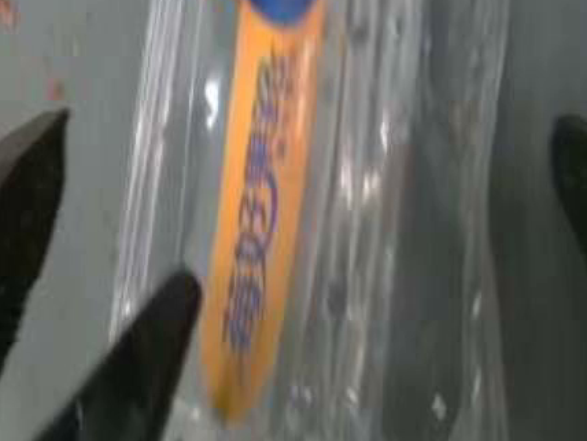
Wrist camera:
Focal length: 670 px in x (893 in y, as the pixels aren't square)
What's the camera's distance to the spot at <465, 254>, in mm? 147 millimetres
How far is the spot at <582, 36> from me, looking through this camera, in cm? 13.9 centimetres
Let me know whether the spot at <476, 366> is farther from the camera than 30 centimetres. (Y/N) N
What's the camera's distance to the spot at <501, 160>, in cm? 14.6 centimetres
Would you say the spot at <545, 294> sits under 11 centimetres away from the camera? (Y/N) N
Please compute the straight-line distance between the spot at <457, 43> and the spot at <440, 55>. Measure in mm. 4 millimetres
